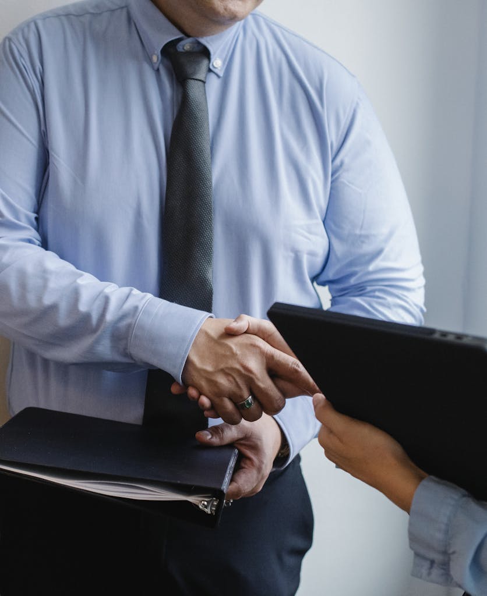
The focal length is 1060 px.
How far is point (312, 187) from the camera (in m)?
1.496
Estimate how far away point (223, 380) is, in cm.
137.3
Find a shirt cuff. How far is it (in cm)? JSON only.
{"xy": [433, 528], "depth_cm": 112.6}
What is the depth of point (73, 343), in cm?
139.1
